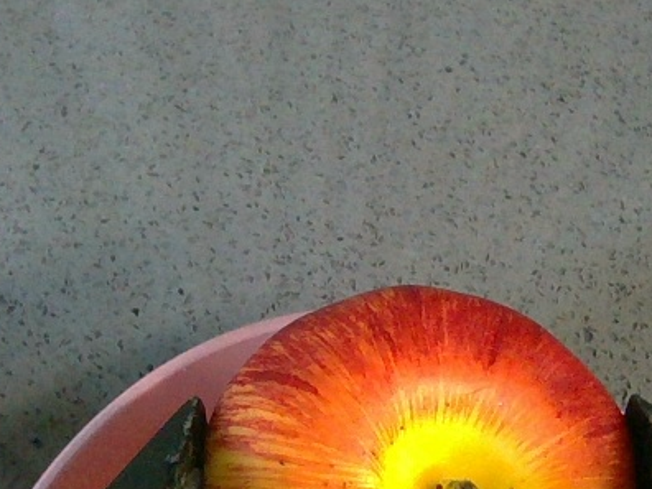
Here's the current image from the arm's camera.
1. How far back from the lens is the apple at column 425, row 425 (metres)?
0.085
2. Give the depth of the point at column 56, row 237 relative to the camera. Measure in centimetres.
21.2
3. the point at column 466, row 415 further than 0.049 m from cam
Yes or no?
yes
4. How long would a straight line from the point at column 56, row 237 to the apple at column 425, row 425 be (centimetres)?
16.3
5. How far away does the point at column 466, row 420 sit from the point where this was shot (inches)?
3.4
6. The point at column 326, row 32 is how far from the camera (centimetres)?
28.1
